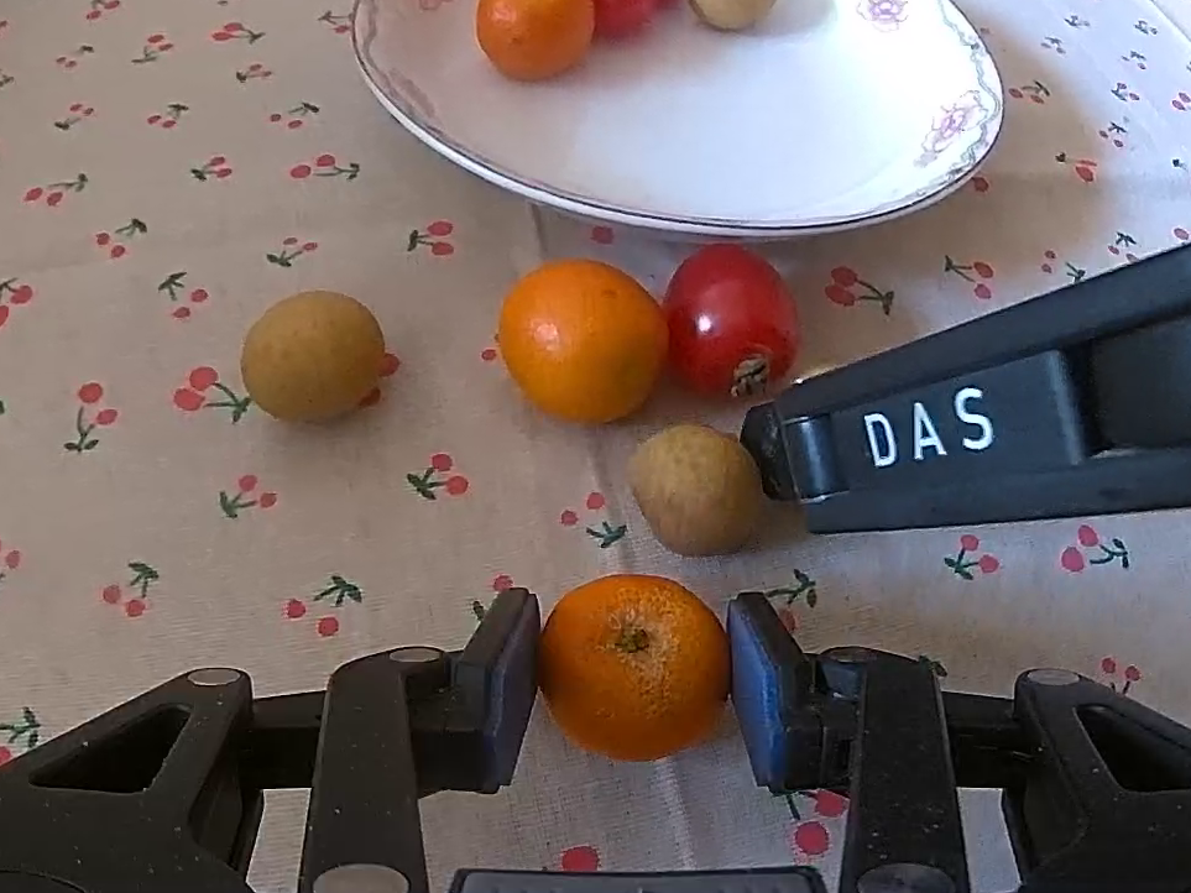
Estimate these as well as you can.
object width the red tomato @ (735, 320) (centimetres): 2.8
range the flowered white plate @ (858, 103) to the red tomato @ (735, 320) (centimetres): 11.8
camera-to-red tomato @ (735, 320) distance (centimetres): 19.4
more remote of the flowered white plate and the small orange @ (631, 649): flowered white plate
